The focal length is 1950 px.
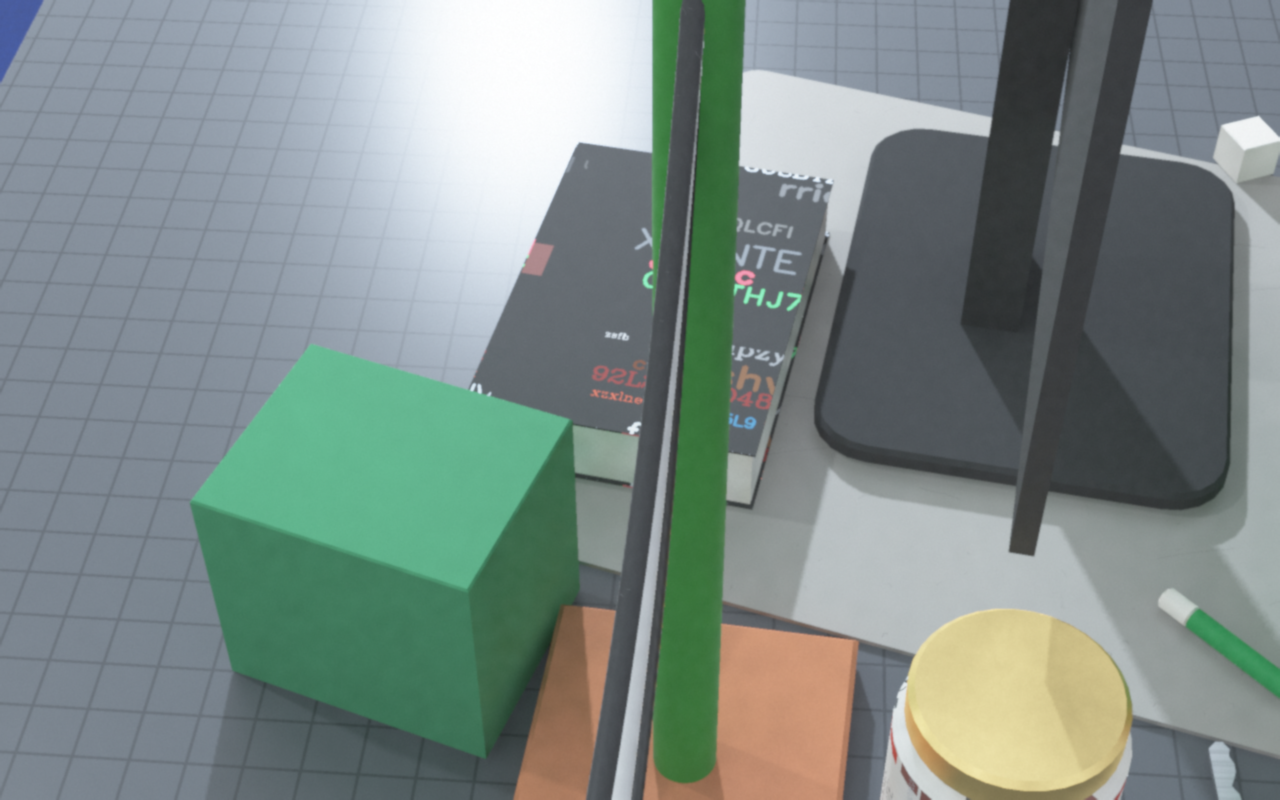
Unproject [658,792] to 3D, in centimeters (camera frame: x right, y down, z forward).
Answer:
(0.6, 13.6, 67.4)

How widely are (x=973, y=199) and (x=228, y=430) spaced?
1.165ft

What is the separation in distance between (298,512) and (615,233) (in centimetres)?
24.9

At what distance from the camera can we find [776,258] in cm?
84.2

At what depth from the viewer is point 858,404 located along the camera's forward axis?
31.90 inches

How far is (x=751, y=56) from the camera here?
1.006 m

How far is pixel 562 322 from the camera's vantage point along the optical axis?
2.672ft

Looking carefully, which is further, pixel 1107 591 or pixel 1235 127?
pixel 1235 127

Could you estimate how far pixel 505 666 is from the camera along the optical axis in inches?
27.27

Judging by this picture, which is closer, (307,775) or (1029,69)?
(307,775)

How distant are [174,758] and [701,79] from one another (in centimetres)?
36.4

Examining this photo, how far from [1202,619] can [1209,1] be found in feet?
1.431

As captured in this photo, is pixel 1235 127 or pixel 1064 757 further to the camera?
pixel 1235 127

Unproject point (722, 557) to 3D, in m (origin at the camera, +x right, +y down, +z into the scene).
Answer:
(0.025, 0.049, 0.601)

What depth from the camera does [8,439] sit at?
81.6 centimetres

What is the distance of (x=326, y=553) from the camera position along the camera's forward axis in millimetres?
651

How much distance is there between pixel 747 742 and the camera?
2.258ft
